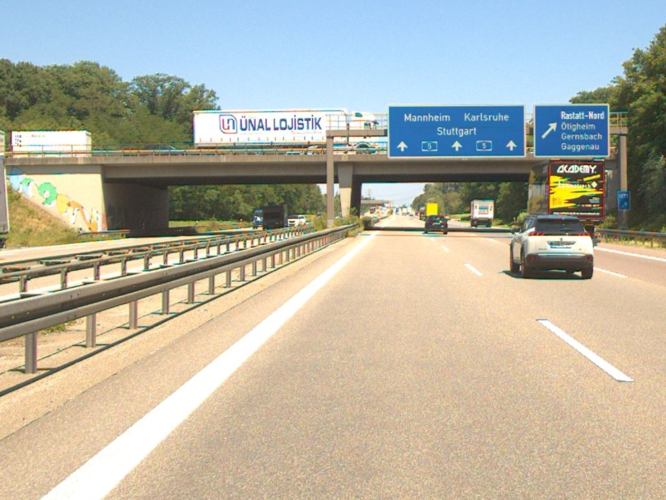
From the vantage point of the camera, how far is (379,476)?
646 cm

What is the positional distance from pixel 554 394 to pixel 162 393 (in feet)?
11.0

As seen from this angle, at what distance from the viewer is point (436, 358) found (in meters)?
11.5

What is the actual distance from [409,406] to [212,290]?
12252 millimetres

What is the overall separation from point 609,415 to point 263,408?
107 inches

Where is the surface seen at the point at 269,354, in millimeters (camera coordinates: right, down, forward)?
(-679, 1074, 11930)

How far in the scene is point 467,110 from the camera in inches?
2912

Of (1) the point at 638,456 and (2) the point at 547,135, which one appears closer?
(1) the point at 638,456

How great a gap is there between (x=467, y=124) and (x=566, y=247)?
4976 cm

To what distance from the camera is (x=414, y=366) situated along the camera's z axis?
1092cm

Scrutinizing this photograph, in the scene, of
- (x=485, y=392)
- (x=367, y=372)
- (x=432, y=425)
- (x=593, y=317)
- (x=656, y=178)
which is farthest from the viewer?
(x=656, y=178)

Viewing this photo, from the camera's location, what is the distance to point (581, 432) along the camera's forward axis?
24.9 feet

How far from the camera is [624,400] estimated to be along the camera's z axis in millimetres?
8920

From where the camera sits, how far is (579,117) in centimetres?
7338

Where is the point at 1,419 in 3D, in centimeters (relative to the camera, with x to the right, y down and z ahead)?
(-243, 118, 825)

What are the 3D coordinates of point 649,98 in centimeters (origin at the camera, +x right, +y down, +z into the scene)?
(2157, -982, 7206)

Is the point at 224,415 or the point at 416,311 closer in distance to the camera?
the point at 224,415

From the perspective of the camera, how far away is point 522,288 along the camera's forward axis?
22.5 metres

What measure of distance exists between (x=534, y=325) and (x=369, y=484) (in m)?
9.07

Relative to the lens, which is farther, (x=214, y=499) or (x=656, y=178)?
(x=656, y=178)

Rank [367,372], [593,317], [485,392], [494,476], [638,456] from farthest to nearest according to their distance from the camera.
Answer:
[593,317] → [367,372] → [485,392] → [638,456] → [494,476]

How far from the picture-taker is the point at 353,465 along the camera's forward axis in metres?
6.71

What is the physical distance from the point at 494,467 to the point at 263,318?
9381 millimetres
